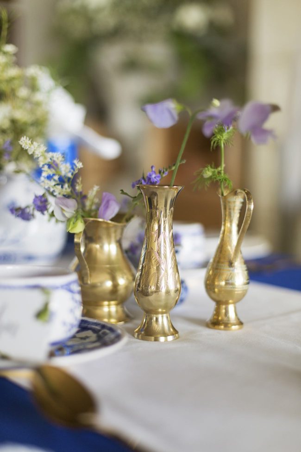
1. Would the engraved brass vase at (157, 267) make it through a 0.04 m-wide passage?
Yes.
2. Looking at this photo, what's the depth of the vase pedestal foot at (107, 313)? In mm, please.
666 mm.
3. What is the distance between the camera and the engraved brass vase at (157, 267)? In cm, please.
60.5 cm.
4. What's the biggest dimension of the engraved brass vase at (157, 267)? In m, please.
0.115 m.
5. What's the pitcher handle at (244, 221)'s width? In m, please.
0.005 m.
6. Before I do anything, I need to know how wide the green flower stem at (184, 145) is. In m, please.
0.002 m.
